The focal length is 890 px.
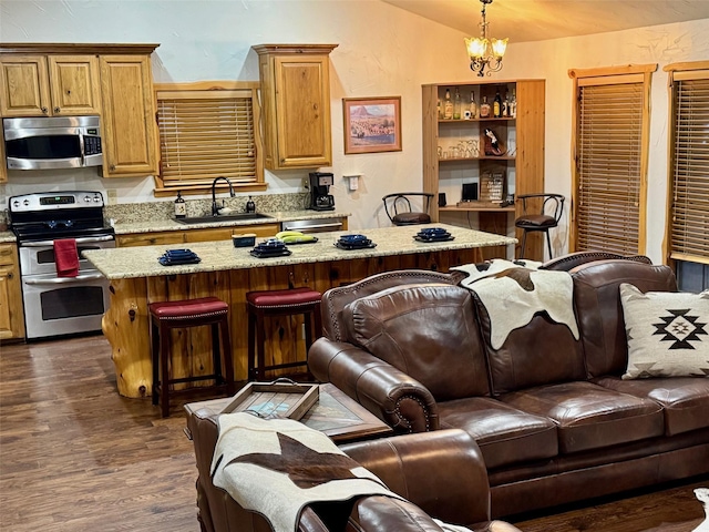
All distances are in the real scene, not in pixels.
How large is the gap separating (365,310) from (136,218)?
14.3 ft

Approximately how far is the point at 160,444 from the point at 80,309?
2.78m

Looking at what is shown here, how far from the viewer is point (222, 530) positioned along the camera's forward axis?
9.32 feet

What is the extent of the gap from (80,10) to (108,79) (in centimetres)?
71

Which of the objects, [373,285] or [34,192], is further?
[34,192]

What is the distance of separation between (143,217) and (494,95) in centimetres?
368

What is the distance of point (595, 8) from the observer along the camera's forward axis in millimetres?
7066

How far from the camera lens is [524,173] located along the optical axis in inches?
336

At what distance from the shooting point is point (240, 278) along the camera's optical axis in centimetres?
575

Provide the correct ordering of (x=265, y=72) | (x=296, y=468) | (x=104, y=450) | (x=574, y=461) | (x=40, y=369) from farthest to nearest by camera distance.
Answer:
1. (x=265, y=72)
2. (x=40, y=369)
3. (x=104, y=450)
4. (x=574, y=461)
5. (x=296, y=468)

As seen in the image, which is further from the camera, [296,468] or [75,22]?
[75,22]

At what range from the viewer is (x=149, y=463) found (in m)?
4.56

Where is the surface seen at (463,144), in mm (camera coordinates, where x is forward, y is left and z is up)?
(9070, -1107, 1231)

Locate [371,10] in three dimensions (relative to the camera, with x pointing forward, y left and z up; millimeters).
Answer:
(8539, -164, 2439)

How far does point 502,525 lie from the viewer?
9.24ft

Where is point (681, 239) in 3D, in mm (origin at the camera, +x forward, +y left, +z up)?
(6992, -2560, 204)

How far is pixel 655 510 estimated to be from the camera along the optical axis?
152 inches

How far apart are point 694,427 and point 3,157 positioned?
221 inches

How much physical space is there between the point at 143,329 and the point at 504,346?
242cm

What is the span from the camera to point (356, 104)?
28.2 feet

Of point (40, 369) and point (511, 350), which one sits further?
point (40, 369)

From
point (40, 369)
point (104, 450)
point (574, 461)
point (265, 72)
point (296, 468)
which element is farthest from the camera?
point (265, 72)

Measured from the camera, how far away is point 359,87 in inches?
339
